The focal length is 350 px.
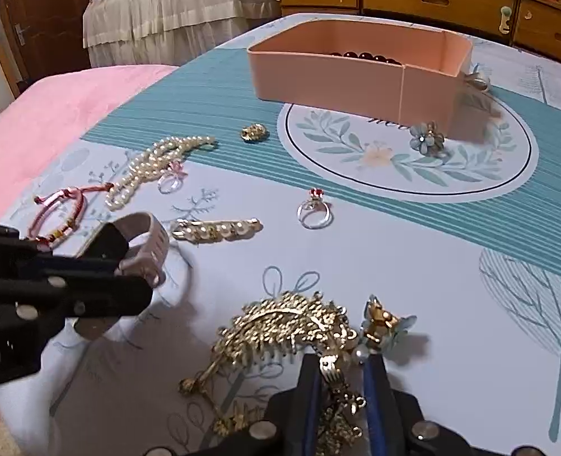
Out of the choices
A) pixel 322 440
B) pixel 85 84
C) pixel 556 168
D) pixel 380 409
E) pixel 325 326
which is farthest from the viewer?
pixel 85 84

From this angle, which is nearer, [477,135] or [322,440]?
[322,440]

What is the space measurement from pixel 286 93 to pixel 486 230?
0.634 feet

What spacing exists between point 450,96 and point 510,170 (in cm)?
6.3

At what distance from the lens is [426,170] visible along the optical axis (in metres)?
0.20

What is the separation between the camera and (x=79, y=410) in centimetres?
12.9

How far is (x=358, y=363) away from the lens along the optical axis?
120 millimetres

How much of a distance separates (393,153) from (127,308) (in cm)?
17.9

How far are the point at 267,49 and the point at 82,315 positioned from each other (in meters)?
0.27

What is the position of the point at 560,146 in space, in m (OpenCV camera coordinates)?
(0.219, -0.076, 0.203)

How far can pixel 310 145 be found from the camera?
0.754ft

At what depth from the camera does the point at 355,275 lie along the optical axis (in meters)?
0.15

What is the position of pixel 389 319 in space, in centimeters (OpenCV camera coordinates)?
(4.0, 3.4, 11.9)

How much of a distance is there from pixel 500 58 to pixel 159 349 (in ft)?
1.55

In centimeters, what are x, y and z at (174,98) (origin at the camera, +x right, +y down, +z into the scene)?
(-11.6, -13.9, 33.8)

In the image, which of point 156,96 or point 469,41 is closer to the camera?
point 469,41

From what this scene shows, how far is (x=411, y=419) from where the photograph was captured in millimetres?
75

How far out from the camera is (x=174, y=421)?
0.12 metres

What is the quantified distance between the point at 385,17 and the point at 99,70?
0.99 metres

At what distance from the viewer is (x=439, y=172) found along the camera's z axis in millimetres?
193

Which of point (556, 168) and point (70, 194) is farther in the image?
point (70, 194)

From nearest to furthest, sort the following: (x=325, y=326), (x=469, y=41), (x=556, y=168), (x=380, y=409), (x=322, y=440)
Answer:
(x=380, y=409) < (x=322, y=440) < (x=325, y=326) < (x=556, y=168) < (x=469, y=41)

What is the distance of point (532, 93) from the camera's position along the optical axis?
26.6 centimetres
